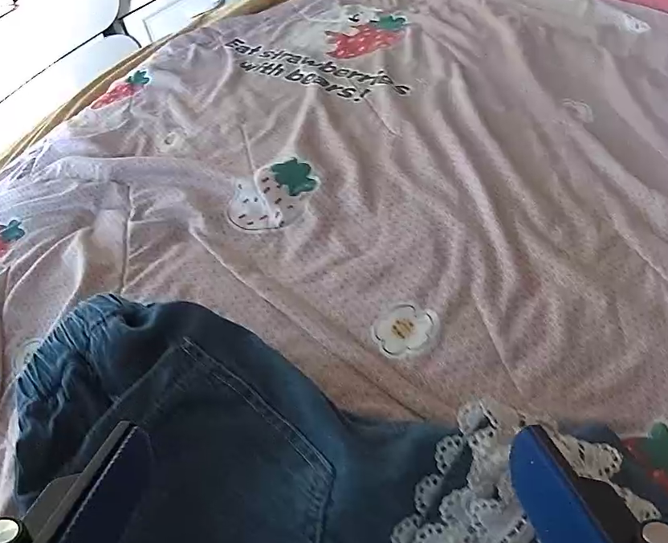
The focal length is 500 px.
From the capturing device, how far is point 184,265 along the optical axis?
1.079 feet

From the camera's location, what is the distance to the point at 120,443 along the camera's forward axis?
9.6 centimetres

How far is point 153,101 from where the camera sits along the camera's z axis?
0.483 metres

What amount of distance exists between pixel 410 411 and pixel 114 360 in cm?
14.4

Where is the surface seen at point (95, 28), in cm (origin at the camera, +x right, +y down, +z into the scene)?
(-64.9, -67.6, 112.0)

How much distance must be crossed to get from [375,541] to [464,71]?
404mm

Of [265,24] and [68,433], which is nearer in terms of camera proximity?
[68,433]

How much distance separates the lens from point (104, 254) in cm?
34.3

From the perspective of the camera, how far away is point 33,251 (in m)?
0.356

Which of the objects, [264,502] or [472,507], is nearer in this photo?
[472,507]

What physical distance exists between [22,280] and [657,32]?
679mm

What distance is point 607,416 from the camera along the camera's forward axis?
0.690ft

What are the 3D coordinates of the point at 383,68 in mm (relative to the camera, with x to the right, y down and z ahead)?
(49, -201, 457)

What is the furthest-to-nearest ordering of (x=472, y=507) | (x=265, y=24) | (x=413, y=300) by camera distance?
1. (x=265, y=24)
2. (x=413, y=300)
3. (x=472, y=507)

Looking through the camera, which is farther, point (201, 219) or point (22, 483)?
point (201, 219)

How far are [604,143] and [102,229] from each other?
0.404 meters

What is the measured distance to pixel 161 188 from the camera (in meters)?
0.382

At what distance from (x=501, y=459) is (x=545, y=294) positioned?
0.122 metres

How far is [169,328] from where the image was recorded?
22.4cm

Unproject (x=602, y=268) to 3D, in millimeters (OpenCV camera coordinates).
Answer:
(160, -3, 263)

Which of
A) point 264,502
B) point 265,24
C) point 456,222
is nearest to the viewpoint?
point 264,502

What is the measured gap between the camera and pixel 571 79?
395 mm

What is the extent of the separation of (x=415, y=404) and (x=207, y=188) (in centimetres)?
23.6
